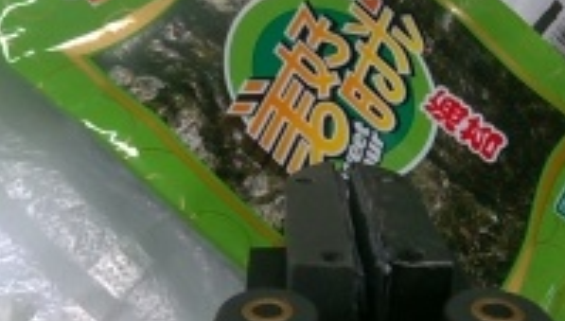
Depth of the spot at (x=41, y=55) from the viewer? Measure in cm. 11.2
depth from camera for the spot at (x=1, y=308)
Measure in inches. 4.4
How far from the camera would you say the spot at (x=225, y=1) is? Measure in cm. 13.5
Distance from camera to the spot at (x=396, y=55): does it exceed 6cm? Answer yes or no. yes
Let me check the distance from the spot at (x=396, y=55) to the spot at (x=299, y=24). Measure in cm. 2.4
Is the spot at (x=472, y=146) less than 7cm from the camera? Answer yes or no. no
